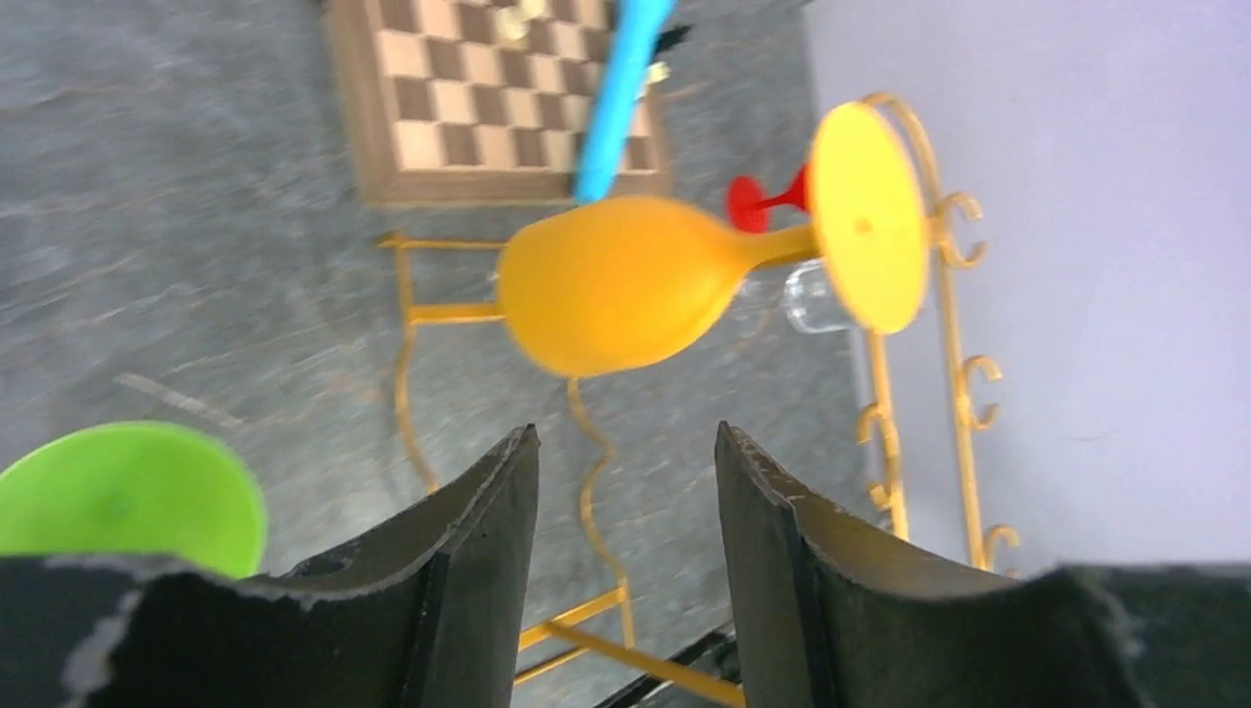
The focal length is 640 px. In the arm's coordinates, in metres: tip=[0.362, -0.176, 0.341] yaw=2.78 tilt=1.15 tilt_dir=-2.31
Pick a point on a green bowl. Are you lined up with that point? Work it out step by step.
Green bowl: at (132, 487)
Going straight down, the gripper lands at: (291, 437)
Error right in the picture ≈ -0.083 m
Error up in the picture ≈ -0.020 m
Picture right, in the arm's axes = (cos(yaw), sin(yaw)) = (cos(2.78), sin(2.78)) = (-0.935, 0.354)
Picture up, in the arm's axes = (-sin(yaw), cos(yaw)) = (-0.354, -0.935)
Move = error right × picture right + error up × picture up = -0.083 × (-0.935, 0.354) + (-0.020) × (-0.354, -0.935) = (0.085, -0.011) m
Goal = tip + move = (0.362, -0.176) + (0.085, -0.011) = (0.447, -0.187) m
Distance to move = √(0.085² + (-0.011)²) = 0.086 m
Lined up (within 0.02 m)? 0.086 ≥ 0.02, so no
